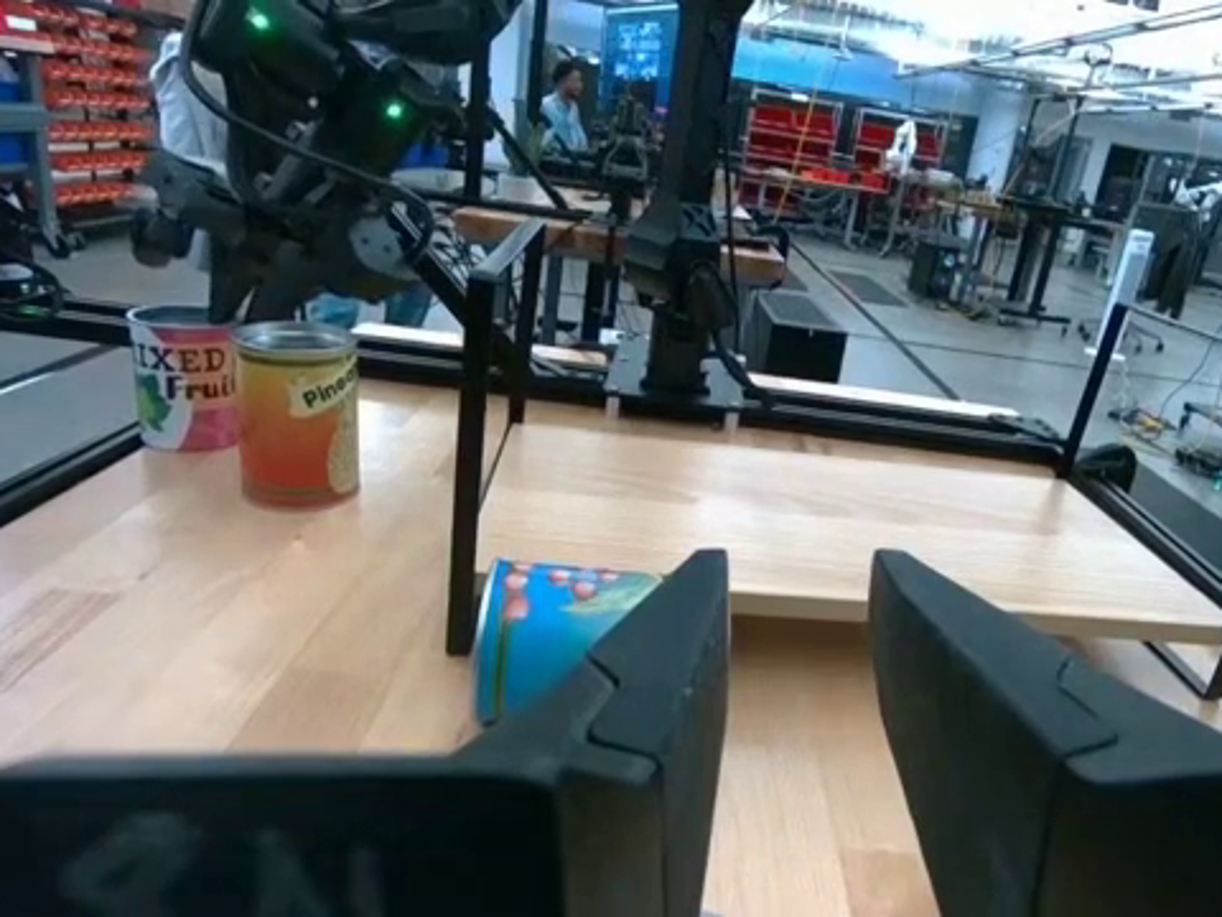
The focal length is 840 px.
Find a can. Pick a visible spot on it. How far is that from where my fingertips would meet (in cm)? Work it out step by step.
Where the fingertips would meet: pixel (815, 604), depth ≈ 10.9 cm
Can: pixel (299, 355), depth ≈ 45.8 cm
Ahead = object depth − fingertip depth = 45.8 − 10.9 = 34.9 cm
Right of the fingertips ≈ -25.2 cm
Down from the fingertips ≈ -7.8 cm
Distance = √(ahead² + right² + down²) = √(34.9² + (-25.2)² + (-7.8)²) = 43.7 cm
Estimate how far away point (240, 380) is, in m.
0.468
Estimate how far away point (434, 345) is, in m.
0.797
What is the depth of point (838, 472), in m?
0.564
